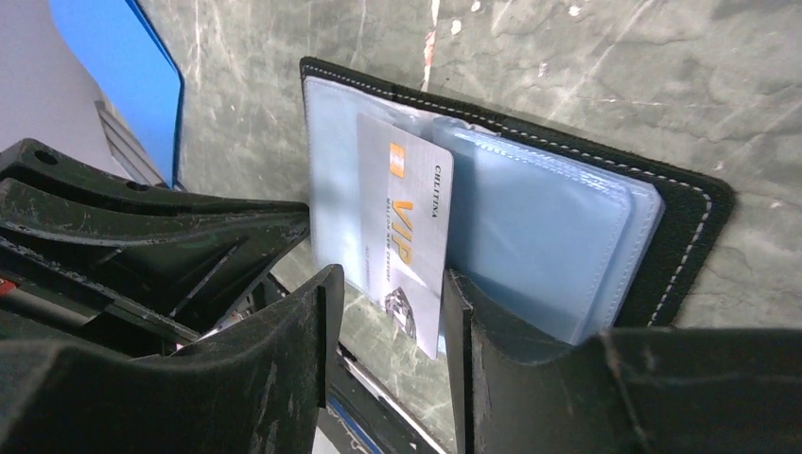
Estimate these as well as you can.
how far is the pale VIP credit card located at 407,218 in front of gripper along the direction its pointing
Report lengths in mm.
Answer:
17 mm
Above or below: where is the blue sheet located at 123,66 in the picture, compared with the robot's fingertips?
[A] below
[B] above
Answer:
[B]
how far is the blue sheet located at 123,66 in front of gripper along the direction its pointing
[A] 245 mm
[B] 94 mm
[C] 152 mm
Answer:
[A]
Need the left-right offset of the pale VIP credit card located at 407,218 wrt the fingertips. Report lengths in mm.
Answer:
right 5 mm
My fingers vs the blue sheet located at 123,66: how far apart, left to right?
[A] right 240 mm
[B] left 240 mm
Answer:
[B]
